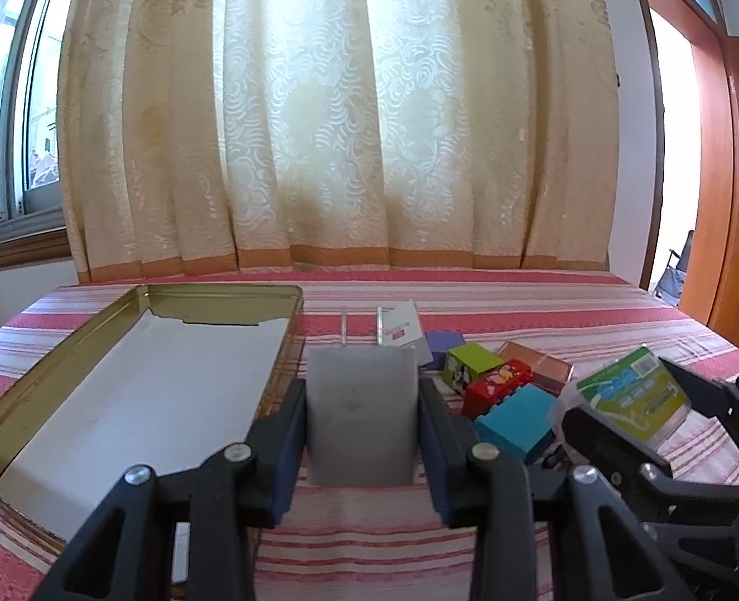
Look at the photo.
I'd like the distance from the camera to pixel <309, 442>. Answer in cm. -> 10 centimeters
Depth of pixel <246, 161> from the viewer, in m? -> 0.44 meters
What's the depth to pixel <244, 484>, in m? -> 0.07 meters
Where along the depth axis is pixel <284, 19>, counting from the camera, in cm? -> 40 centimeters
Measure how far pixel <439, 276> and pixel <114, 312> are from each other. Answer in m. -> 0.46 meters
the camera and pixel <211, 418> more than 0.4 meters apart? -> no
